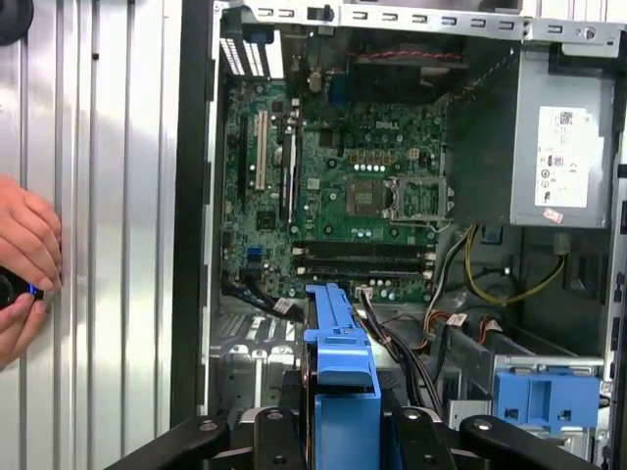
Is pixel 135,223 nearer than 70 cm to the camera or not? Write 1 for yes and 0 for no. 1
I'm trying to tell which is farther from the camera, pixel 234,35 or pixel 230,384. pixel 230,384
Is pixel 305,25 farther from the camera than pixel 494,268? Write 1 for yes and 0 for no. 0
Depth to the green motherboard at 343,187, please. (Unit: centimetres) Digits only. 44.1
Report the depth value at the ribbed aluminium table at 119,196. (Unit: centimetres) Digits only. 45.4
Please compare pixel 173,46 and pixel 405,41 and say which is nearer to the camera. pixel 405,41
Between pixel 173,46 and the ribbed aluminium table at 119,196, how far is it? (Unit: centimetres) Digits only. 18.6
